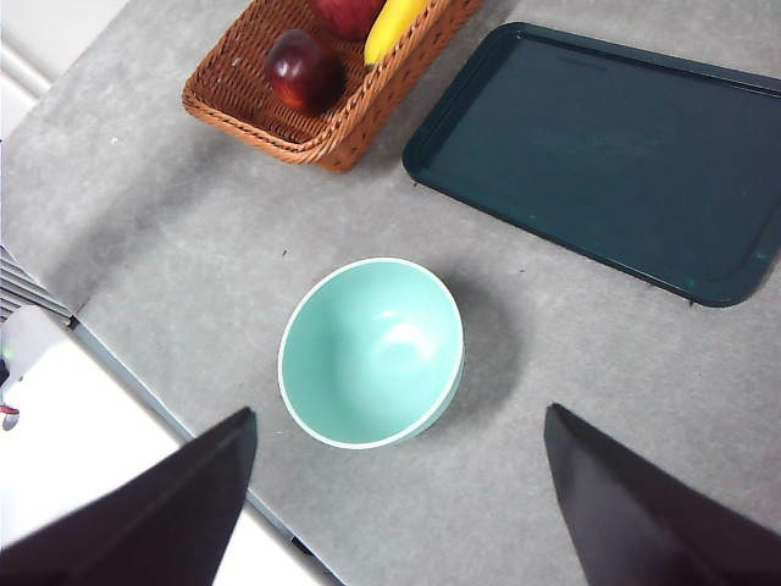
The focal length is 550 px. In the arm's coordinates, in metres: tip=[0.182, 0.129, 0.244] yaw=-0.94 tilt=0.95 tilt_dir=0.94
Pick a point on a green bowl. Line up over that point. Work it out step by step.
Green bowl: at (372, 352)
Where the gripper would land: (551, 533)
Offset right in the picture ≈ -0.106 m
Offset up in the picture ≈ 0.117 m
Picture right, in the arm's axes = (cos(yaw), sin(yaw)) = (cos(-0.94), sin(-0.94)) = (0.590, -0.808)
Picture up, in the arm's axes = (-sin(yaw), cos(yaw)) = (0.808, 0.590)
Move = offset right × picture right + offset up × picture up = -0.106 × (0.590, -0.808) + 0.117 × (0.808, 0.590) = (0.032, 0.155) m
Target = tip + move = (0.182, 0.129) + (0.032, 0.155) = (0.214, 0.284) m
Distance to move = √(0.032² + 0.155²) = 0.158 m
Already lined up (within 0.02 m)? 0.158 ≥ 0.02, so no
